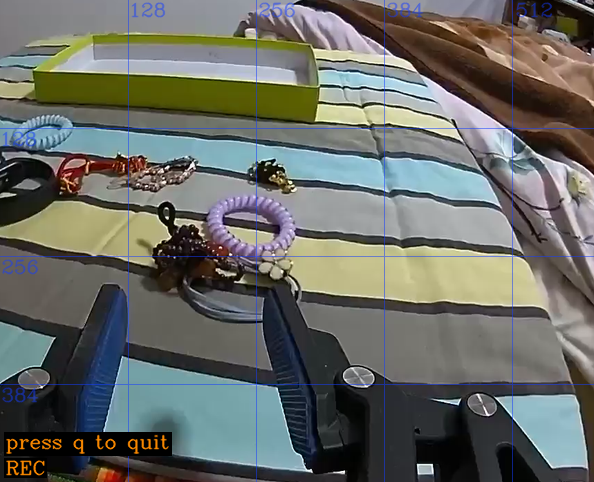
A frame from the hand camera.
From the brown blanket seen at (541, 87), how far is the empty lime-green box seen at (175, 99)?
I'd say 64.7 cm.
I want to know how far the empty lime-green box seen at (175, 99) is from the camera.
The depth is 35.1 cm.
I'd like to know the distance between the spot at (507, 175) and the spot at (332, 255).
It comes to 33.6 cm.
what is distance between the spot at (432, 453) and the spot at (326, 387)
Straight line: 2.8 cm.
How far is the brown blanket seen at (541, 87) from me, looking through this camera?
It's roughly 64.2 cm from the lens.
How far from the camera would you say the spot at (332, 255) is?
I'd say 24.3 cm.
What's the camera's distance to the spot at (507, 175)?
Approximately 46.6 cm.
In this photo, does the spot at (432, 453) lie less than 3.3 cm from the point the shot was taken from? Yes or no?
no
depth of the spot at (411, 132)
Roughly 37.3 cm.
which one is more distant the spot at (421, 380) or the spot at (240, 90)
That would be the spot at (240, 90).
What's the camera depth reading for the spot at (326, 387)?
Maybe 8.5 cm.
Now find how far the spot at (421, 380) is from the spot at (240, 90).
That's roughly 27.3 cm.
